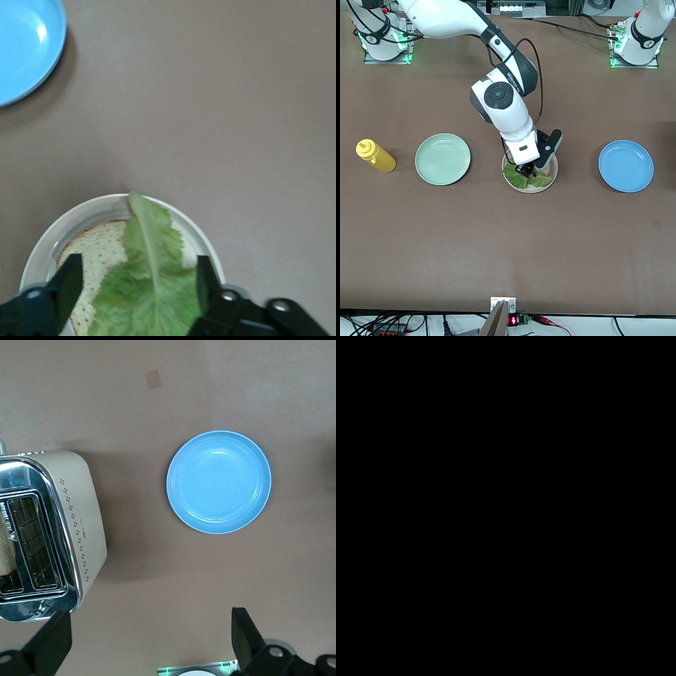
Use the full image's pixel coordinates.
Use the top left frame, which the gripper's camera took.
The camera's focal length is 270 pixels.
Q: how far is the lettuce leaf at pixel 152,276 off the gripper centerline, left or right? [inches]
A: 0.2 inches right
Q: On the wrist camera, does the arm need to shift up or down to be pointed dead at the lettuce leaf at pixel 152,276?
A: down
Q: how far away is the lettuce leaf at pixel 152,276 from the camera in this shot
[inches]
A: 10.0 inches
